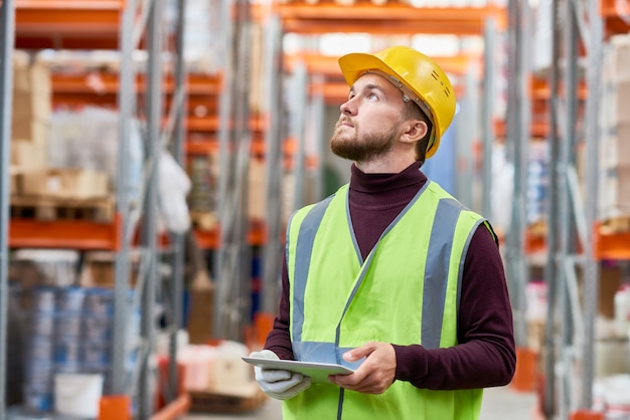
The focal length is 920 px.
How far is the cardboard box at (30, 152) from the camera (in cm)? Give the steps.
Opposite edges: (10, 154), (46, 154)
Actual span ≈ 24.7 cm
Span in pixels = 46 − 10 = 36 px
Distance from the camera = focal length × actual span ÷ span in pixels = 920 × 24.7 ÷ 36 = 631.2 cm
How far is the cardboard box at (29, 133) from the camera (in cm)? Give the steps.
Opposite edges: (11, 132), (47, 132)
Actual span ≈ 25.0 cm
Span in pixels = 47 − 11 = 36 px
Distance from the camera = focal length × actual span ÷ span in pixels = 920 × 25.0 ÷ 36 = 638.9 cm
